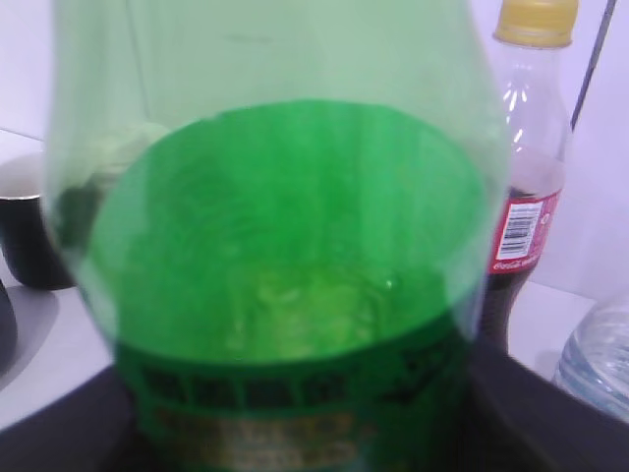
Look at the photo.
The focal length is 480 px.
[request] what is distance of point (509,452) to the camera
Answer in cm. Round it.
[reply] From the viewpoint of this photo, point (509,452) is 6 centimeters away.
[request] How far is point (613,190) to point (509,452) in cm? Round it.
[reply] Going straight from point (613,190) to point (509,452) covers 32 centimeters.
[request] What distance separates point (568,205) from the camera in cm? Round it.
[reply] The distance from the camera to point (568,205) is 34 centimeters.
